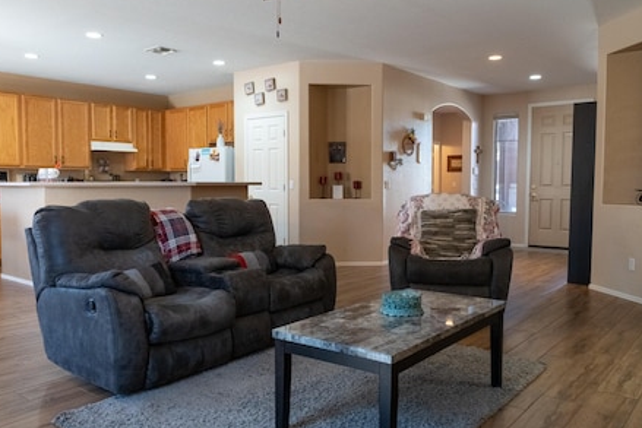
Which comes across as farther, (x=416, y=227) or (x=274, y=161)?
(x=274, y=161)

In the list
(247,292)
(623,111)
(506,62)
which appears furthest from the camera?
(506,62)

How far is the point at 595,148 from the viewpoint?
557cm

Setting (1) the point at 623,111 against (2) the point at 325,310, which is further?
(1) the point at 623,111

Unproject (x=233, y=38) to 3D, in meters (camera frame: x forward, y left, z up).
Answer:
(5.83, 0.96, 1.91)

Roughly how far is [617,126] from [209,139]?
5.80m

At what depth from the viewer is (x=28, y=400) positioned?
265cm

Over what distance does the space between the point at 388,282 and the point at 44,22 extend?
14.4ft

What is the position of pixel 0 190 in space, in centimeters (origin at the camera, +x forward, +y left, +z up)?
(615, 375, 27)

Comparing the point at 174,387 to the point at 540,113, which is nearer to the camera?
the point at 174,387

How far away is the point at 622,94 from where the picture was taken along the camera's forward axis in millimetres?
5460

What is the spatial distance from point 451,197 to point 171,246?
2.69 m

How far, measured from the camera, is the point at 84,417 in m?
2.44

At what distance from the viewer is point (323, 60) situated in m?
6.94

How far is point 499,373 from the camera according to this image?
9.34 ft

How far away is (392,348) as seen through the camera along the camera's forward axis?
205cm

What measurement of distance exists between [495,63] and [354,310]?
5.43 m

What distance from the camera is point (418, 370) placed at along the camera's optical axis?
3.11 m

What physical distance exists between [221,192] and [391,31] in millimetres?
2576

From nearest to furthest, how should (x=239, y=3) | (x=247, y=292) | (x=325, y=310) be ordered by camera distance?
(x=247, y=292)
(x=325, y=310)
(x=239, y=3)

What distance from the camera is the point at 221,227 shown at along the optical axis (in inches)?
157

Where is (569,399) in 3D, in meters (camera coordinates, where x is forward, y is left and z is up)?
(2.75, -1.26, -0.94)

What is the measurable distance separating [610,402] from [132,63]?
6572mm
